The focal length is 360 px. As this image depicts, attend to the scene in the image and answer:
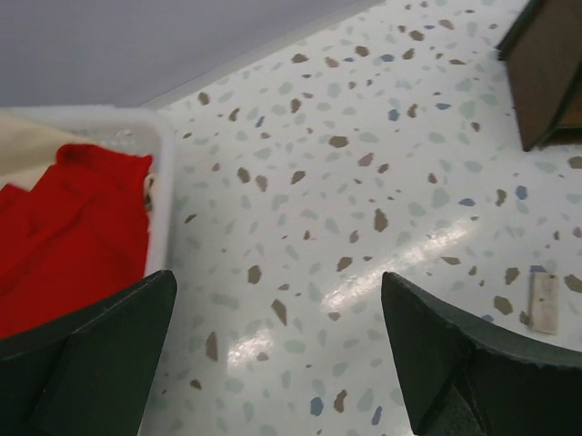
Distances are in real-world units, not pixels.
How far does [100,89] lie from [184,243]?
21.8cm

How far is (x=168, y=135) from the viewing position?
0.30 m

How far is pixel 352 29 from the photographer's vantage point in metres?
0.45

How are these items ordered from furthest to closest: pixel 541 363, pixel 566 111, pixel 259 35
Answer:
pixel 259 35 → pixel 566 111 → pixel 541 363

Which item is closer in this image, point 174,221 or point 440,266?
point 440,266

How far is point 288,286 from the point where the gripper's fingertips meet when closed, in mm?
211

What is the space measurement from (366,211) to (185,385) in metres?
0.25

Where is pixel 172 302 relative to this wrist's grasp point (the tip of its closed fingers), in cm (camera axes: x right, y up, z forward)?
(-4.3, -0.9, -0.4)

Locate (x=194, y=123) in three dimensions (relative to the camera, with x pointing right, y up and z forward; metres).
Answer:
(-0.123, 0.118, 0.425)

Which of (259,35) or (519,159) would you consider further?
(259,35)

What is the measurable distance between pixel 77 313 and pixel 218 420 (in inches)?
10.90

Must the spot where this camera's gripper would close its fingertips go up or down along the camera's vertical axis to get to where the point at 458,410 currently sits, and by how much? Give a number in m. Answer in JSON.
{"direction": "down", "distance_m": 0.019}

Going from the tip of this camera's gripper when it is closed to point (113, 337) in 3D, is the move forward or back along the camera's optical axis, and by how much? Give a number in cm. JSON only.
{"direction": "back", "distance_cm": 5.2}

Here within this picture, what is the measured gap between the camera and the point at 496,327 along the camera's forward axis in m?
0.09

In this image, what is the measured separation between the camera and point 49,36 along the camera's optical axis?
1.137ft

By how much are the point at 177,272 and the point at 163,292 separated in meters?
0.25

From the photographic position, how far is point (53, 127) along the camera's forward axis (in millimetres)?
312

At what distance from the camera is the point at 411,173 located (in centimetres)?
38.1

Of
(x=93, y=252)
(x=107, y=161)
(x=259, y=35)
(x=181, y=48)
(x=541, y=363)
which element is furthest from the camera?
(x=259, y=35)

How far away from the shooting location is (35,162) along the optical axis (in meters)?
0.31

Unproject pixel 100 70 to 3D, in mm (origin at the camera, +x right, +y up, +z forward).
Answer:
(-224, 172, 400)

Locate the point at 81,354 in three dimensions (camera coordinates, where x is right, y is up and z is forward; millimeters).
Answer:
(-50, -31, 82)

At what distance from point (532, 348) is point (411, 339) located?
42 millimetres

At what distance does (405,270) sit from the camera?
1.148 ft

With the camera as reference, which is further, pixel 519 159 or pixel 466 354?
pixel 519 159

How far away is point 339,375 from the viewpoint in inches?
12.81

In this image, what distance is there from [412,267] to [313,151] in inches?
6.48
